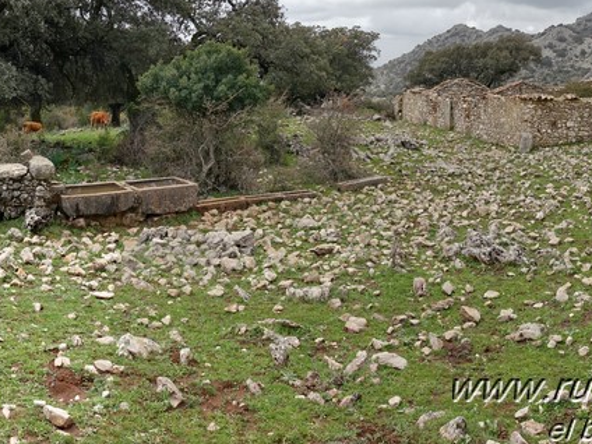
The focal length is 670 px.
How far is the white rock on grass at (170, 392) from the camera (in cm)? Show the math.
Opposite edges: (157, 377), (181, 404)
Actual span ~ 37.0 cm
Span in pixels = sqrt((181 - 157)**2 + (404 - 377)**2) = 36 px
Distance from the camera = focal length * actual span / span in pixels = 670 * 37.0 / 36 = 688.6 cm
